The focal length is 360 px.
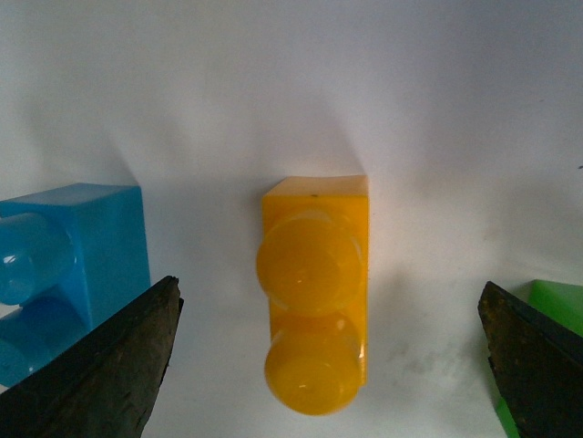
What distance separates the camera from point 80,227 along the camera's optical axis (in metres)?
0.129

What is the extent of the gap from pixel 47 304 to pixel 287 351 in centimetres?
9.4

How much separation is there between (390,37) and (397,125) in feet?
0.096

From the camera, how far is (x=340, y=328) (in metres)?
0.108

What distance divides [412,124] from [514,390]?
87 mm

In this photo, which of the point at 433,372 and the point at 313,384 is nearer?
the point at 313,384

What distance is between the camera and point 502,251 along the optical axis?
0.440 ft

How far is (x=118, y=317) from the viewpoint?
8.0cm

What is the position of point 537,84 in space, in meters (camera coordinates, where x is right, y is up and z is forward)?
(0.081, 0.046, 0.118)

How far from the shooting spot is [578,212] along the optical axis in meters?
0.125

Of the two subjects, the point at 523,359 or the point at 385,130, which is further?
the point at 385,130

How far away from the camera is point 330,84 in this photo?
13.2 centimetres

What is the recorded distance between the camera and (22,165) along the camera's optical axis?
17.4 cm

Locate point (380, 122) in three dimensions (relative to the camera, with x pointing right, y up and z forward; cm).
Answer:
(3.2, 3.7, 13.1)

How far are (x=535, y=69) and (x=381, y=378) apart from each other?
0.430 feet

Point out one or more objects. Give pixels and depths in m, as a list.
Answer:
- yellow block (314, 297): 0.096 m
- blue brick (64, 265): 0.125 m

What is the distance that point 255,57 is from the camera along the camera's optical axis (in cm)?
13.6

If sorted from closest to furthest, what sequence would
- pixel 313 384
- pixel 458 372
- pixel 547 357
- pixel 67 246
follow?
pixel 547 357 → pixel 313 384 → pixel 67 246 → pixel 458 372
